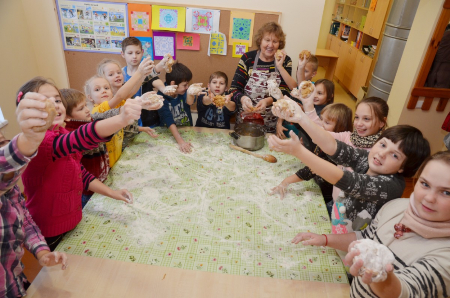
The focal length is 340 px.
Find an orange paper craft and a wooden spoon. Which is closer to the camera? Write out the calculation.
Orange paper craft: pixel (140, 20), depth ≈ 298.5 cm
Wooden spoon: pixel (255, 154), depth ≈ 210.2 cm
Compare the depths: 210.2 < 298.5
Closer to the camera: wooden spoon
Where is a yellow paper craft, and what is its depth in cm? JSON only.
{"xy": [241, 27], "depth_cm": 299.1}
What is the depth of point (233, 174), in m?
1.906
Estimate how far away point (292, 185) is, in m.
1.869
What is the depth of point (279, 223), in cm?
160.0
